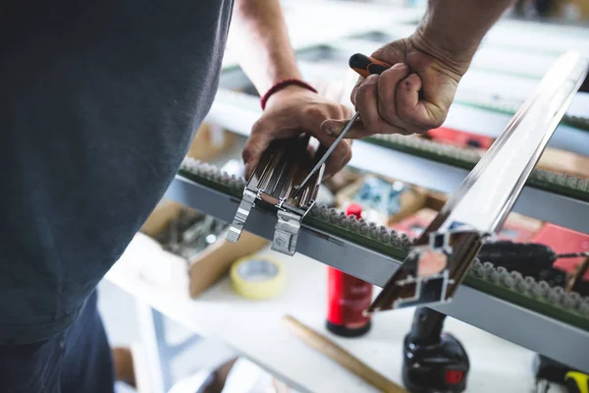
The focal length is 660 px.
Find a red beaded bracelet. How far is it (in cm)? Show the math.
Pixel: (282, 86)
Edge pixels: (262, 96), (308, 84)
Apparent size = √((308 − 262)² + (96 − 84)²) = 48 px
Actual size ≈ 6.7 cm
Distance from the camera = focal length × actual size ÷ apparent size = 660 × 6.7 ÷ 48 = 92.1 cm
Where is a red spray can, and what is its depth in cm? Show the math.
Pixel: (348, 298)
Edge pixels: (347, 336), (350, 204)
Apparent size = √((350 − 347)² + (336 − 204)²) = 132 px
Actual size ≈ 19.9 cm
Distance from the camera = focal length × actual size ÷ apparent size = 660 × 19.9 ÷ 132 = 99.5 cm
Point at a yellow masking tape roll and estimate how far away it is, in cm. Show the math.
Pixel: (257, 277)
Edge pixels: (230, 274), (284, 280)
Apparent size = √((284 − 230)² + (280 − 274)²) = 54 px
Actual size ≈ 9.2 cm
Distance from the camera = focal length × actual size ÷ apparent size = 660 × 9.2 ÷ 54 = 112.4 cm
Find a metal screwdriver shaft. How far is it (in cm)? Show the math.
Pixel: (364, 72)
Edge pixels: (295, 196), (372, 58)
Apparent size = √((372 − 295)² + (196 − 58)²) = 158 px
Actual size ≈ 18.1 cm
Distance from the camera = focal length × actual size ÷ apparent size = 660 × 18.1 ÷ 158 = 75.6 cm
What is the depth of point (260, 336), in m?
1.00
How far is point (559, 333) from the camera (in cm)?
64.4
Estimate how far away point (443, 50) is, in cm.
69.6
